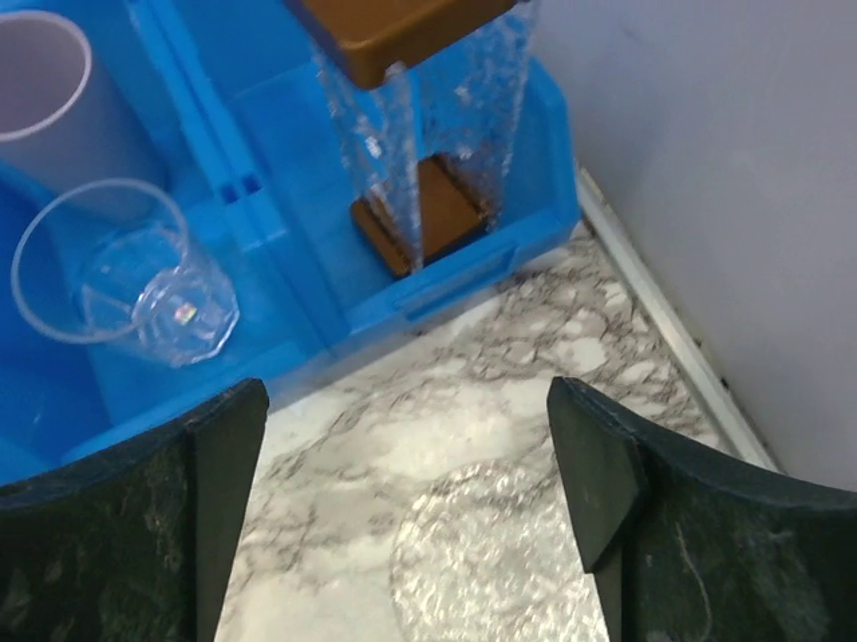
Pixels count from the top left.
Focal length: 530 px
Operator: The gripper needs to line up with the mauve cup; what side-to-side move does that take, in inches? Answer in JSON. Use signs: + is right.
Robot: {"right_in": -6.8}
Operator: How far is it, along the gripper's heading, from the fingertips to the blue bin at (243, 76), in inches? Answer in JSON.
Robot: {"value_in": 11.5}
Operator: Determine the axial distance between the fingertips and the mauve cup. Use inches. Answer in JSON.
Robot: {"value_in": 6.4}
Operator: What lateral offset do the fingertips have to make up to be aligned with the blue bin, in inches? Answer in JSON. Count right as positive.
Robot: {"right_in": -4.8}
